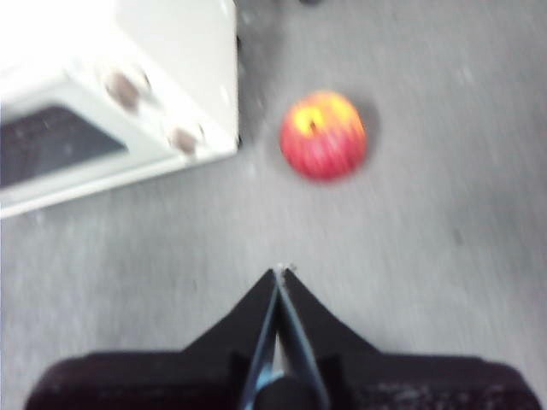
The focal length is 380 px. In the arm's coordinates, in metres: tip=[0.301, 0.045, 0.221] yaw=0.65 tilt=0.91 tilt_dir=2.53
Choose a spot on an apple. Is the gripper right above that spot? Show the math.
Apple: at (323, 134)
Going straight down, the gripper lands at: (374, 350)
Gap right in the image ≈ -0.013 m
Gap up in the image ≈ 0.162 m
Image right, in the arm's axes = (cos(yaw), sin(yaw)) = (cos(0.65), sin(0.65)) = (0.796, 0.605)
Image up, in the arm's axes = (-sin(yaw), cos(yaw)) = (-0.605, 0.796)
Move = gap right * image right + gap up * image up = -0.013 * (0.796, 0.605) + 0.162 * (-0.605, 0.796) = (-0.108, 0.121) m
New position = tip + move = (0.301, 0.045) + (-0.108, 0.121) = (0.193, 0.166) m
Length of the move = sqrt((-0.108)^2 + 0.121^2) = 0.162 m
Lined up (within 0.02 m)? 0.162 >= 0.02, so no
